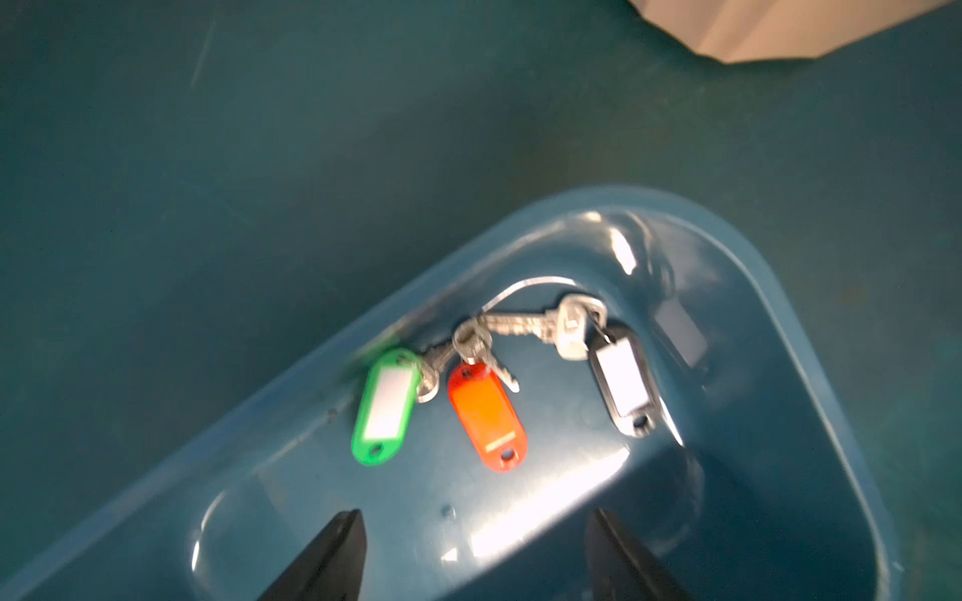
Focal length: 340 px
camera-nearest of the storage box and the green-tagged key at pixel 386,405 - the storage box
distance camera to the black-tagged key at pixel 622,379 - 5 inches
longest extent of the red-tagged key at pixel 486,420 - 2 inches
